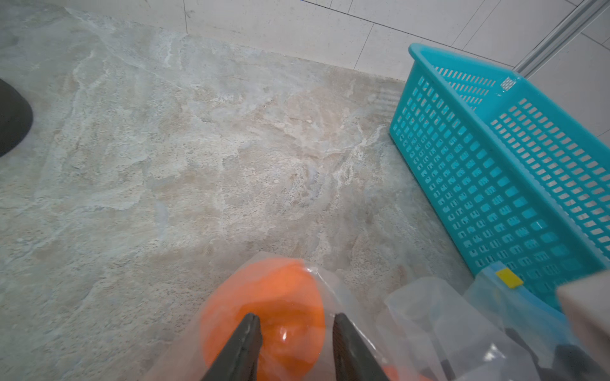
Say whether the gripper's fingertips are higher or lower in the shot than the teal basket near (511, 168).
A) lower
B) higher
A
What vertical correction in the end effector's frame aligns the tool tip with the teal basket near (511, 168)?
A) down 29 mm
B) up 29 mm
B
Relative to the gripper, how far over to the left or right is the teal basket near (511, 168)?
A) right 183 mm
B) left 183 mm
A
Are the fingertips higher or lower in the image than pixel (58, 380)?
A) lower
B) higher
B
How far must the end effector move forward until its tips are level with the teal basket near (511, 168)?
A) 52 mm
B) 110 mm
B
